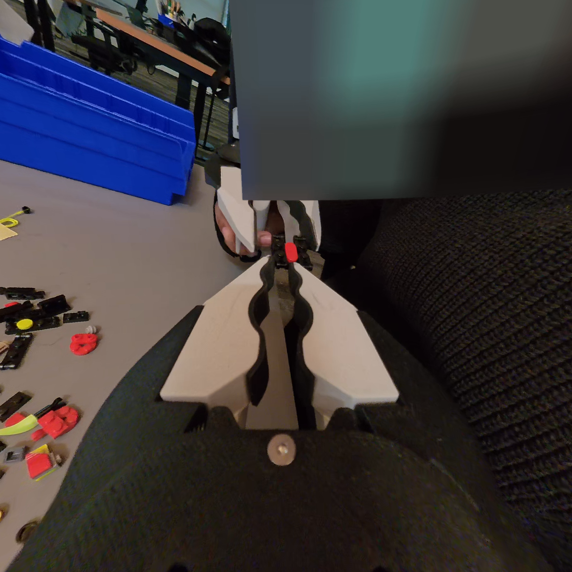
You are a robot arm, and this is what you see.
**does the camera sit more than 100 centimetres from pixel 63,29**
yes

**Which of pixel 98,68 and pixel 473,419 is at the greater distance from the camera?**
pixel 98,68

**Which is farther out, pixel 312,211 or pixel 24,75?**
pixel 24,75

**what depth is pixel 73,78 at
[centimetres] Roughly is fine. Say it as you would aloud.**
forty centimetres

**Tell me how far into the scene pixel 221,240 sits, measured from the camera. [centimetres] Roughly is fine. Say it as you would aloud.**
twenty-nine centimetres

**Pixel 24,75 and pixel 221,240: distance, in centimetres? Roughly is fine. Say it as you would aloud.**
forty-five centimetres

